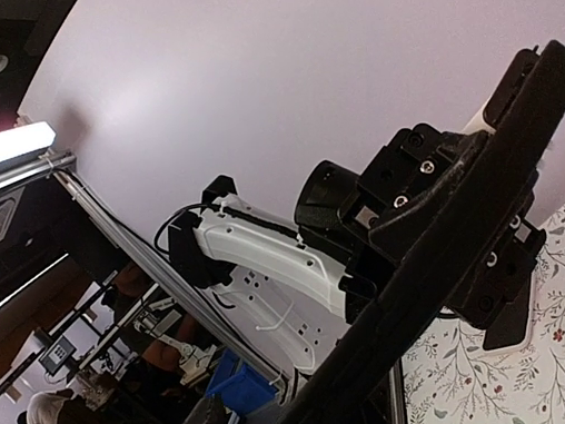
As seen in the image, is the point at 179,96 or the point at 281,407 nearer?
the point at 179,96

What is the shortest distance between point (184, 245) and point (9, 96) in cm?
270.9

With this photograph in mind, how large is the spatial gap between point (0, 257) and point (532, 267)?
508.5 cm

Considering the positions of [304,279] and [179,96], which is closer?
[304,279]

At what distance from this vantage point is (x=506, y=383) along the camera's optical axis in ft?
1.284

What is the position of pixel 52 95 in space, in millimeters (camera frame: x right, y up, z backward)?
(-502, 258, -701)

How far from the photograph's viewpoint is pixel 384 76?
59.5 centimetres

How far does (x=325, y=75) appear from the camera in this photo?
0.611 meters

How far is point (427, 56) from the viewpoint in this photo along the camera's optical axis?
0.570 meters

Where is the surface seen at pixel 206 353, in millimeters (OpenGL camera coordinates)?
(-293, -543, -1374)

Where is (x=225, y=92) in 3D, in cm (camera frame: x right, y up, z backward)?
(-10.1, 21.2, -64.8)

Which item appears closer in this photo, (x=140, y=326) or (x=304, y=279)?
(x=304, y=279)

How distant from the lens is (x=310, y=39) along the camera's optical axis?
0.593 m

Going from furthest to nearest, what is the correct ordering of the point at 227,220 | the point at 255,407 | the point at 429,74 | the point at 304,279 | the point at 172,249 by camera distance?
1. the point at 255,407
2. the point at 429,74
3. the point at 172,249
4. the point at 227,220
5. the point at 304,279

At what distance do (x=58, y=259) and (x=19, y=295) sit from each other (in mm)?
748

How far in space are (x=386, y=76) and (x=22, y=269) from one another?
17.220 ft

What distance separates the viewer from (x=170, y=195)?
2.408ft

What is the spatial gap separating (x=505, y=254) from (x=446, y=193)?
0.255 feet

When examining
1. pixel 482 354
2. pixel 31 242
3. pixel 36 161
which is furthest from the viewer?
pixel 31 242

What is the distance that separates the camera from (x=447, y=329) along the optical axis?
0.572 metres

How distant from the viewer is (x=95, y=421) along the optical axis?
244.3 centimetres

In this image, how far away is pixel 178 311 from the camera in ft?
3.024

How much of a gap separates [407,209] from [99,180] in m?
0.756
